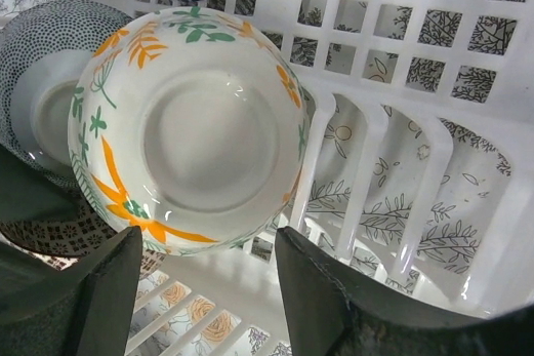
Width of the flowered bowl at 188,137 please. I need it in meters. I'd say 0.093 meters.
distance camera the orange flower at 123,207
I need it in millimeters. It's about 166 millimeters away.
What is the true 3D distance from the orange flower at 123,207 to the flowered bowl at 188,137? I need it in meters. Approximately 0.041 meters.
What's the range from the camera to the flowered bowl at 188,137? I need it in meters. It's about 0.153 meters away.
